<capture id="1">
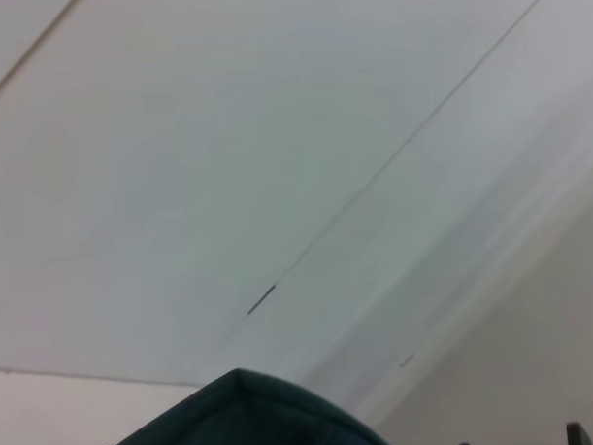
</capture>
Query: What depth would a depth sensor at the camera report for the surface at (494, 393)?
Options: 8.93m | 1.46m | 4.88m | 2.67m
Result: 1.46m
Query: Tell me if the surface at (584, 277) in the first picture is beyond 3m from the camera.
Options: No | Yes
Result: No
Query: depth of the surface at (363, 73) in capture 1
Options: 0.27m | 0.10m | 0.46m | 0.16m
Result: 0.46m
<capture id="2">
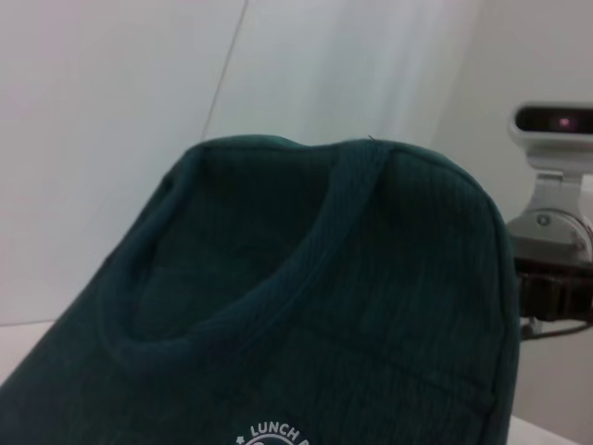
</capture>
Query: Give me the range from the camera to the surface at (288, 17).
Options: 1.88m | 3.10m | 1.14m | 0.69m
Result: 0.69m
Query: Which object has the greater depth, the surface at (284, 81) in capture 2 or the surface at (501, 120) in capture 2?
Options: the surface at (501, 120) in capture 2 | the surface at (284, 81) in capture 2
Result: the surface at (501, 120) in capture 2
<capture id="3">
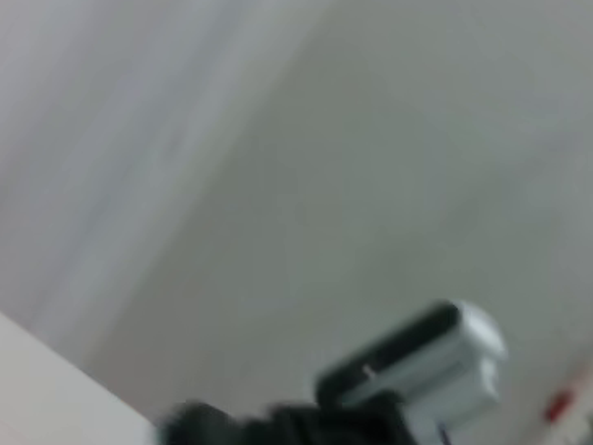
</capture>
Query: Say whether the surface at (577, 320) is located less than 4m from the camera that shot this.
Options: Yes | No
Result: Yes
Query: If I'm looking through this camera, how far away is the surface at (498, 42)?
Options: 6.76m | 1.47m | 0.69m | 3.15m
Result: 1.47m
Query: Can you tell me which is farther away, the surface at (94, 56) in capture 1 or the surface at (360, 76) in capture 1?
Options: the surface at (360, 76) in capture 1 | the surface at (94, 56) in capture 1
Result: the surface at (360, 76) in capture 1
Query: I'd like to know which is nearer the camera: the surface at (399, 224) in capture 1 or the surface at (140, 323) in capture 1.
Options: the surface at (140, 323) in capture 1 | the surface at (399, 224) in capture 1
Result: the surface at (140, 323) in capture 1
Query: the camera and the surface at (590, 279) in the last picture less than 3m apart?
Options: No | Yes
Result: Yes
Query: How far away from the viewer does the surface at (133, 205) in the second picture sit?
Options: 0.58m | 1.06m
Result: 0.58m
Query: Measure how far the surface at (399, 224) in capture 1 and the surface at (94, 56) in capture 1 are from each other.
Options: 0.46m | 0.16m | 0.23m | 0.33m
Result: 0.46m
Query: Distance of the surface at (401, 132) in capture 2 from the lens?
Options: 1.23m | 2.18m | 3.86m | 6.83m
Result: 1.23m
